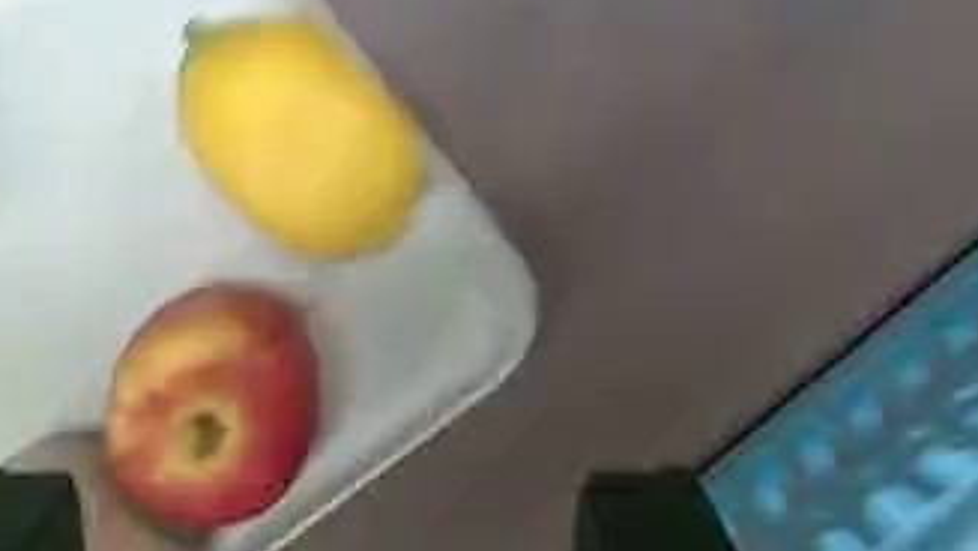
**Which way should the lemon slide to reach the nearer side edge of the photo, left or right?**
left

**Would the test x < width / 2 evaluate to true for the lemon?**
yes

